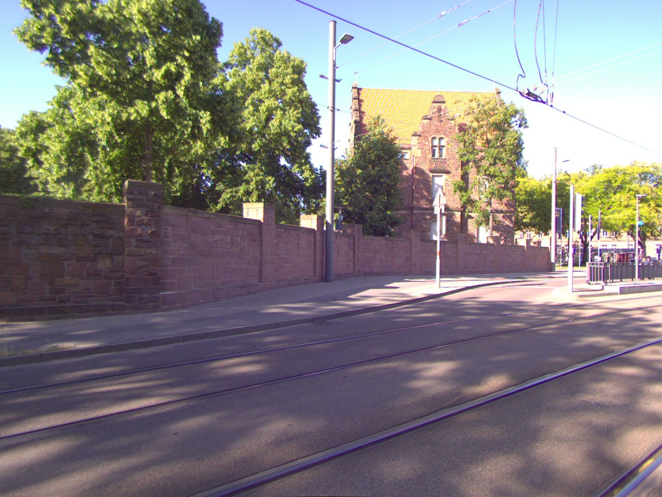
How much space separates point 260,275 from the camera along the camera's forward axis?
12895mm

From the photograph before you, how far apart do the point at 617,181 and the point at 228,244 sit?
5411 centimetres

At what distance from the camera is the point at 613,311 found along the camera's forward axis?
35.8ft

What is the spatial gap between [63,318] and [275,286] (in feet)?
21.5

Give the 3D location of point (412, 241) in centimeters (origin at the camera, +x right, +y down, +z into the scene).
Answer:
(492, -42, 2444)

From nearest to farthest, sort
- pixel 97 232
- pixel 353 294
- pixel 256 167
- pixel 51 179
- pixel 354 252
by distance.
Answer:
pixel 97 232 → pixel 353 294 → pixel 51 179 → pixel 354 252 → pixel 256 167

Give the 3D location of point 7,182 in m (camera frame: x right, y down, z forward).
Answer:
(-47.62, -9.35, 60.24)

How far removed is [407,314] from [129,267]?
6.38 m

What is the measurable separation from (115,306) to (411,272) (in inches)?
699

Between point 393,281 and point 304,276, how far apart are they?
4.06 m

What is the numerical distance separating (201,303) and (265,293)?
7.66ft

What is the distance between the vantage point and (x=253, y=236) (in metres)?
12.7

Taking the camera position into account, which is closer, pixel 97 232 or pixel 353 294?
pixel 97 232

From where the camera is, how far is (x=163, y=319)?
8.09 meters

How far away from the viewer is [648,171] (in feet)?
162

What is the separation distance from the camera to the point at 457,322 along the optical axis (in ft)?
29.6

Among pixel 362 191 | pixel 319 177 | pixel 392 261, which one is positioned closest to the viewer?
pixel 392 261

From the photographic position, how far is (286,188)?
34314mm

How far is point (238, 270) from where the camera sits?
1194 cm

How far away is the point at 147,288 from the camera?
902 centimetres

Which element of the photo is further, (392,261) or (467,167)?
(467,167)

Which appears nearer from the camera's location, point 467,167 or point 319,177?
point 319,177

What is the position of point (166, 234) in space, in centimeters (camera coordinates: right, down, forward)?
(-374, -31, 930)
